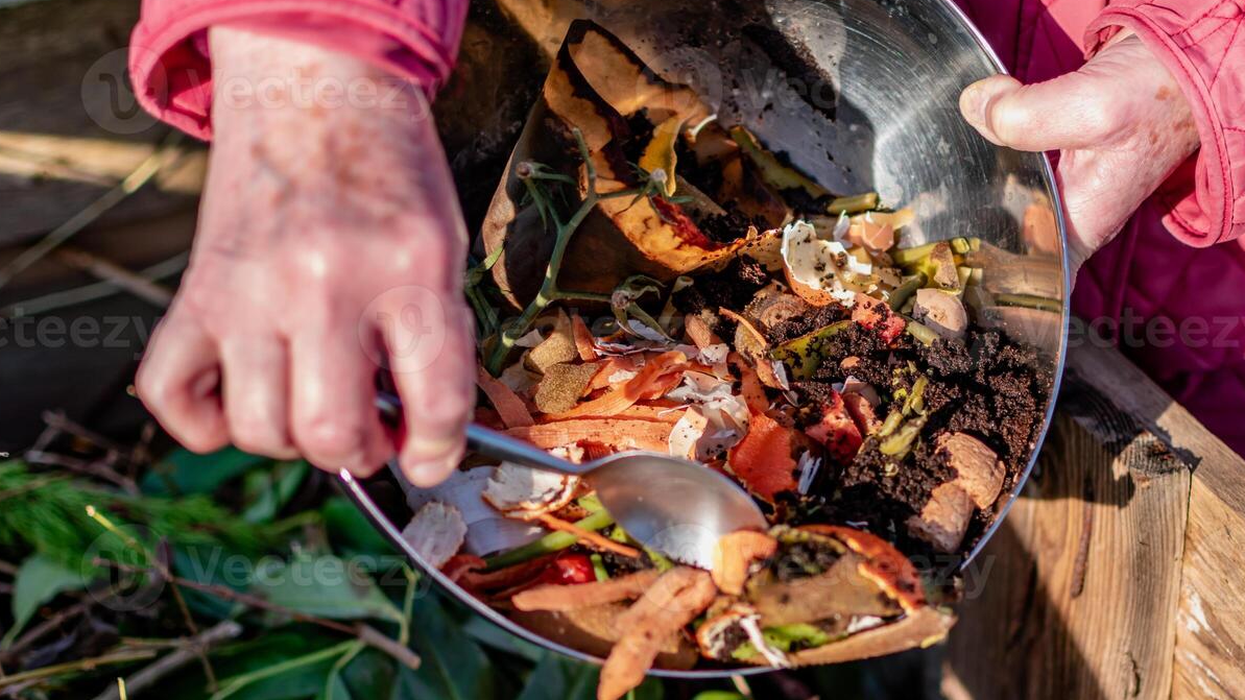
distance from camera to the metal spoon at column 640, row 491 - 0.47 m
